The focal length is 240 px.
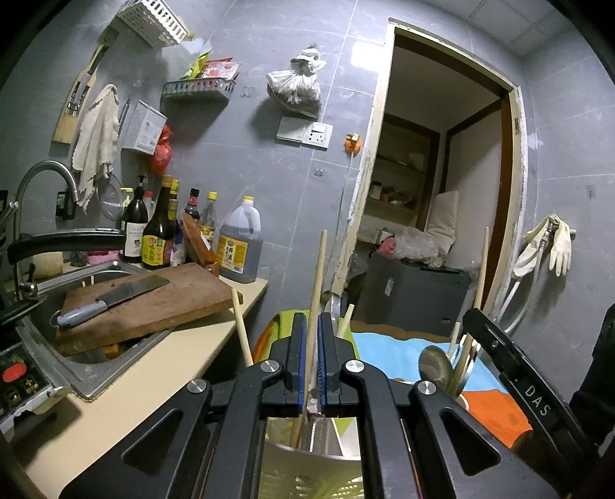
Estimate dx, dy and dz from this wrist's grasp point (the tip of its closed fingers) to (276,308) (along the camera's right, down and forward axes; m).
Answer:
(-0.112, 0.133, 0.659)

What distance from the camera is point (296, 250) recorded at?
757 mm

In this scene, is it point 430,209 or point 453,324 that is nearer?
point 453,324

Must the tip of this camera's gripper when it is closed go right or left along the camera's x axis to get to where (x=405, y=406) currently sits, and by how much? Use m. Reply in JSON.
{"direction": "right", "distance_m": 0.032}

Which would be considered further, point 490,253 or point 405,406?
point 490,253

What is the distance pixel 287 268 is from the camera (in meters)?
0.767

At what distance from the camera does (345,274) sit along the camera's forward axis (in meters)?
0.778

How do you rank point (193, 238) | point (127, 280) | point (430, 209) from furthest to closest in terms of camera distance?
point (430, 209)
point (193, 238)
point (127, 280)

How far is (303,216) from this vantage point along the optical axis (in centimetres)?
73.9

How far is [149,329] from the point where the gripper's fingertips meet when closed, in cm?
31.3

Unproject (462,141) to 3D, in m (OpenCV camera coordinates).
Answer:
(1.232, -0.939, 1.419)

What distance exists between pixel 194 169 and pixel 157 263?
0.365 metres

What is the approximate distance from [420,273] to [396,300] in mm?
188

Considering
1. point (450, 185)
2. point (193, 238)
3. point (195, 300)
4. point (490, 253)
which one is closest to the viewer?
point (195, 300)

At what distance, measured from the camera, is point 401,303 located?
45.12 inches

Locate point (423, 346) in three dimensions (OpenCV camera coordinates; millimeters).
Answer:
(261, 198, 465)

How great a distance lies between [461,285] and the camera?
45.65 inches

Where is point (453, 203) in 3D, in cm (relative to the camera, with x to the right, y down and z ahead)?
(104.4, -40.3, 144.0)

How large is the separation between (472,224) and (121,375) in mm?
1694

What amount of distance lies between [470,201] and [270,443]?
1.701 metres

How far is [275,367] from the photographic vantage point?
78mm

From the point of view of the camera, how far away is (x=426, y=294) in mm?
1146

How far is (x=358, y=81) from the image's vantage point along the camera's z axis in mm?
652

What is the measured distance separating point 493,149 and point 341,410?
65.70 inches

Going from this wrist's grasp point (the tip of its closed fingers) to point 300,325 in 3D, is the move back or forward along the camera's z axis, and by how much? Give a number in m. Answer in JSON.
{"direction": "back", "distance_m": 0.021}

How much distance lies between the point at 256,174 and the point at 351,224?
0.349 metres
